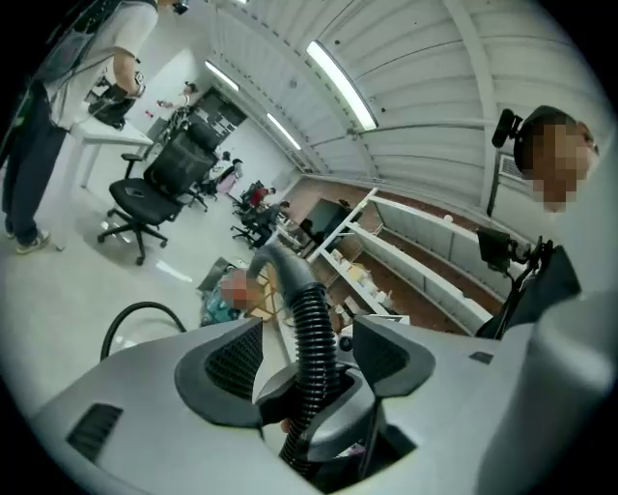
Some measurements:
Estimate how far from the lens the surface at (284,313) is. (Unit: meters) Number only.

1.57

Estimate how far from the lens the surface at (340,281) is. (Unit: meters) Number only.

2.08

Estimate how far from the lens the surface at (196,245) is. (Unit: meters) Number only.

1.60

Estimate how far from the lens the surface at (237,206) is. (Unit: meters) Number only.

4.68

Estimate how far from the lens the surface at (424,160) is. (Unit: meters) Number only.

1.59

